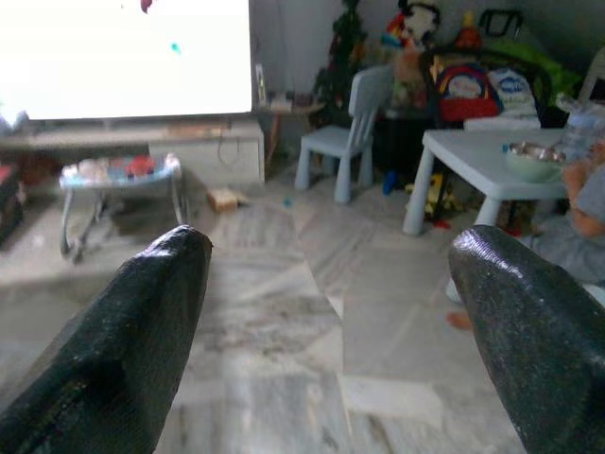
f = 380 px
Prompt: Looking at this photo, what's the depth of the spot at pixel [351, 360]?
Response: About 110.7 centimeters.

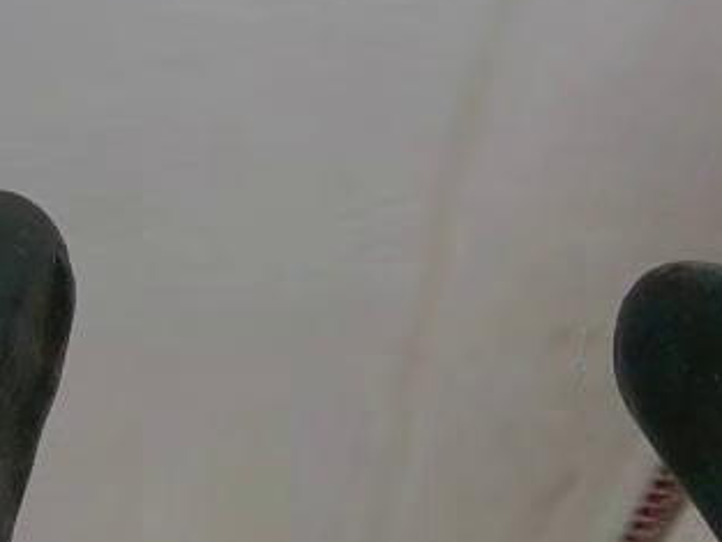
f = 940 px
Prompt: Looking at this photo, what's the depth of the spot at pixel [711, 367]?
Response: About 9.3 centimeters.

